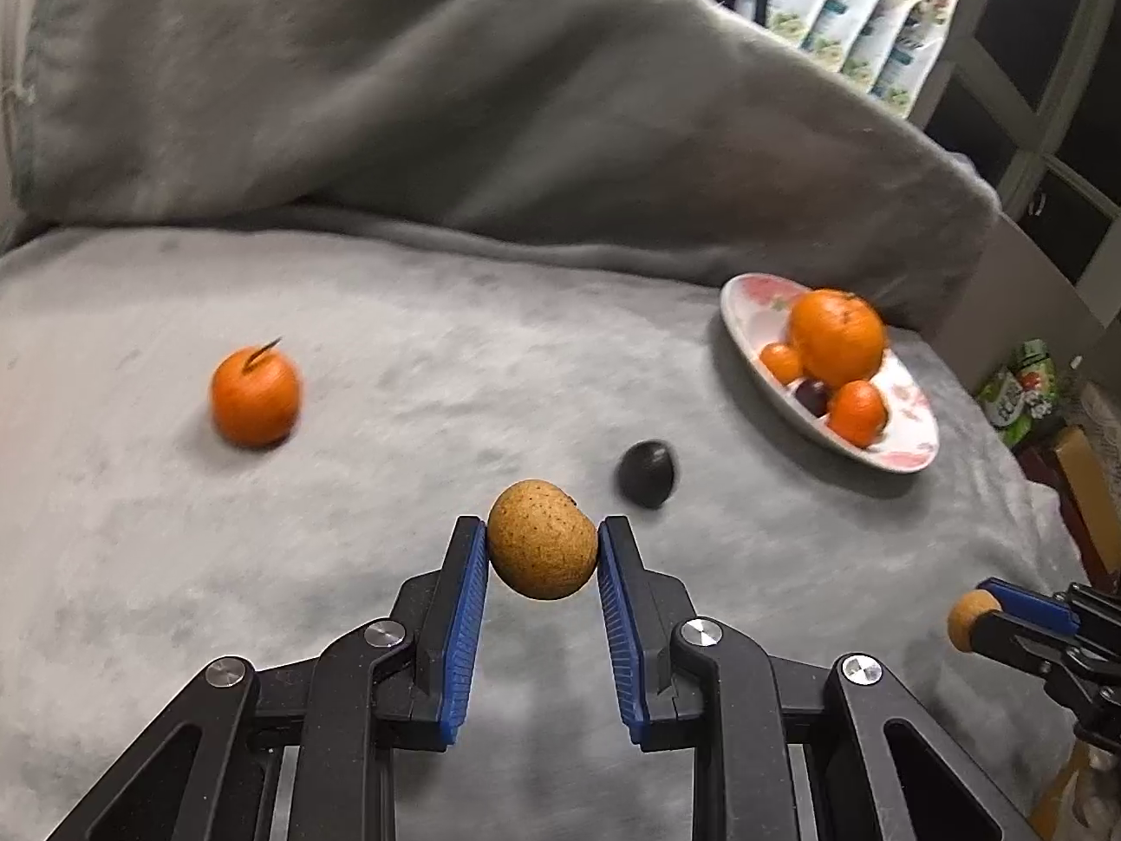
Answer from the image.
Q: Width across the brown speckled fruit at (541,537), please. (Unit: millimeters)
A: 23
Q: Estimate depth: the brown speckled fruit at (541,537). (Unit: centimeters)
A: 10.9
